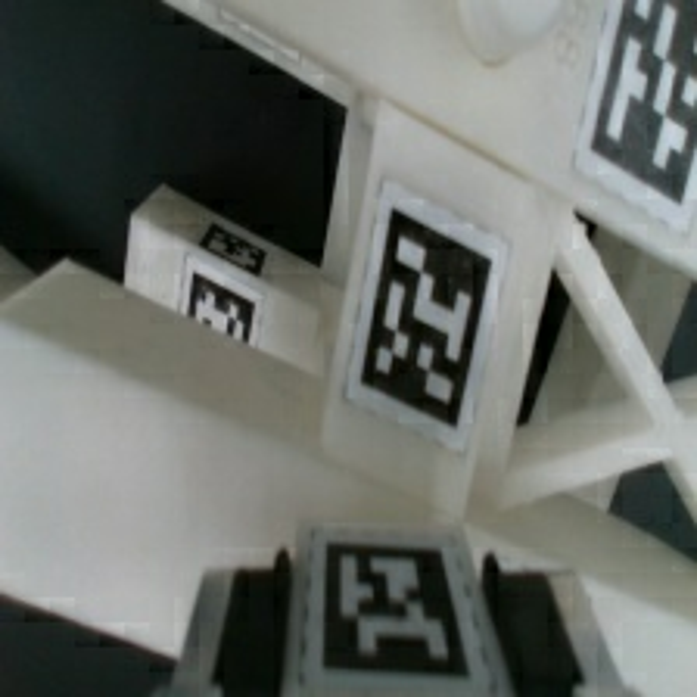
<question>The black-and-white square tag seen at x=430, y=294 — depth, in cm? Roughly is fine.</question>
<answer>9 centimeters</answer>
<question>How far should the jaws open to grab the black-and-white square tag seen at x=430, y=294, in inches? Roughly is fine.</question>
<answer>1 inch</answer>
